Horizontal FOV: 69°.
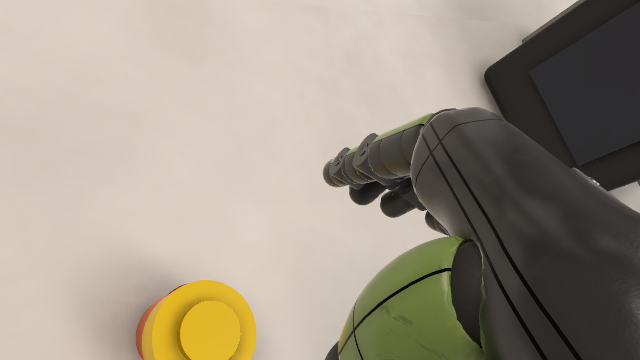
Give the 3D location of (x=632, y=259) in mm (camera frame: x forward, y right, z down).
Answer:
(72, 49, 12)

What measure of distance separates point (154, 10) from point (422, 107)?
1.225ft

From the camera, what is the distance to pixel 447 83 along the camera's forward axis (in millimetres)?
719

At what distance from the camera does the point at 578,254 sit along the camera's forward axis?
7.6 cm

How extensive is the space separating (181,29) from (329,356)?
1.416 ft

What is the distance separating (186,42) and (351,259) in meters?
0.282

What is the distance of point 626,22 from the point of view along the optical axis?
60.2 cm

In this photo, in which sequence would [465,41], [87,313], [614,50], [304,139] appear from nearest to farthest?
[87,313] < [304,139] < [614,50] < [465,41]

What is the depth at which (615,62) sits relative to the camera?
24.36 inches

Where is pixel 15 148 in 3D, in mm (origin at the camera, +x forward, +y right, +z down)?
(348, -230, -24)

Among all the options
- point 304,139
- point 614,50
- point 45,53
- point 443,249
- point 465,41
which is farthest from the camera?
point 465,41

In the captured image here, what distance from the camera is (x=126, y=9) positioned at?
450 mm

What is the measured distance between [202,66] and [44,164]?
182 millimetres

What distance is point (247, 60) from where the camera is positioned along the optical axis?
51.0 centimetres

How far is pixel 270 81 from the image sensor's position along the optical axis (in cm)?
51.7

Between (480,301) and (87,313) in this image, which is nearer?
(480,301)

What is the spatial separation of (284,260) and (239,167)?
3.94 inches

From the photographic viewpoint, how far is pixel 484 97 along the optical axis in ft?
2.512

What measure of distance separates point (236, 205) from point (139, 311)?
0.126 metres

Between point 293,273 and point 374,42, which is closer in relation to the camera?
point 293,273

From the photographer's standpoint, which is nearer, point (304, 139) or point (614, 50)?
point (304, 139)

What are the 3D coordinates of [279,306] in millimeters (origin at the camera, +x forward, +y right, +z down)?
(417, -37, 114)

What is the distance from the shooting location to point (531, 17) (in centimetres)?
101.4
